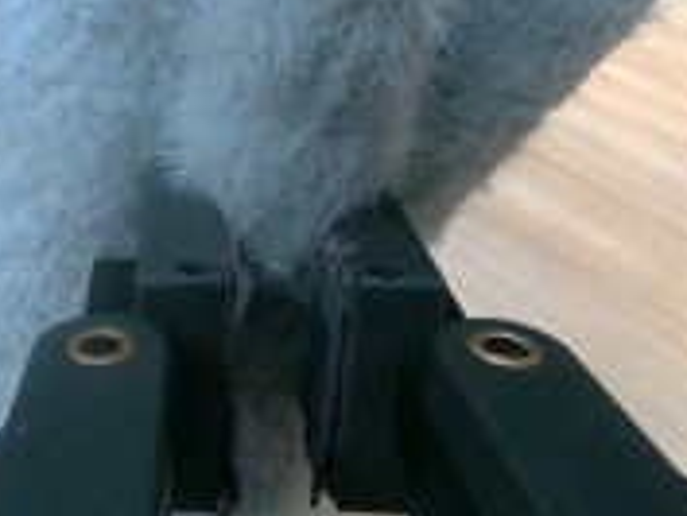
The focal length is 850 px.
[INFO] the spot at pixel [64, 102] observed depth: 9.0 centimetres
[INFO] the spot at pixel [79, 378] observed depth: 6.6 centimetres
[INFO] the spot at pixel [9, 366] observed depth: 11.1 centimetres
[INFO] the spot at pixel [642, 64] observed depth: 36.1 centimetres
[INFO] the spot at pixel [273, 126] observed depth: 8.6 centimetres
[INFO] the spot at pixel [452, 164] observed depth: 10.9 centimetres
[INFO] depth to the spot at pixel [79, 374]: 6.7 centimetres
